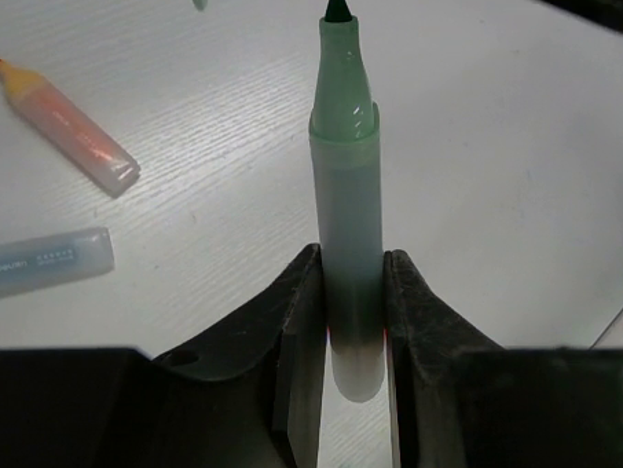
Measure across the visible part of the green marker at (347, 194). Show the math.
Actual span ≈ 1.3 cm
Opposite edges: (317, 195), (380, 193)
Apparent span = √((380 − 317)² + (195 − 193)²) = 63 px
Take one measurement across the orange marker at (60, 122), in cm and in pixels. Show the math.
Actual span ≈ 2.5 cm
Opposite edges: (46, 138), (76, 106)
Apparent span = √((76 − 46)² + (138 − 106)²) = 44 px
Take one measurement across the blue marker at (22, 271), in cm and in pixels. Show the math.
Actual span ≈ 2.6 cm
Opposite edges: (17, 243), (26, 290)
Apparent span = √((26 − 17)² + (290 − 243)²) = 48 px
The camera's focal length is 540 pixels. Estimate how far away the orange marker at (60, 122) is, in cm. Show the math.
Depth = focal length × actual span ÷ apparent span = 540 × 2.5 ÷ 44 = 30.7 cm
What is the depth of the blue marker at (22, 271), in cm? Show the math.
Depth = focal length × actual span ÷ apparent span = 540 × 2.6 ÷ 48 = 29.2 cm
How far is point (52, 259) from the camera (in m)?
0.286
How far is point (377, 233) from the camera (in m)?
0.118
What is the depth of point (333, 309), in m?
0.104
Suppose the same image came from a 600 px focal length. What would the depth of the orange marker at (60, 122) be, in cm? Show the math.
Depth = focal length × actual span ÷ apparent span = 600 × 2.5 ÷ 44 = 34.1 cm
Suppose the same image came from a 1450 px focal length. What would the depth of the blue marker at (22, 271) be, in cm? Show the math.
Depth = focal length × actual span ÷ apparent span = 1450 × 2.6 ÷ 48 = 78.5 cm
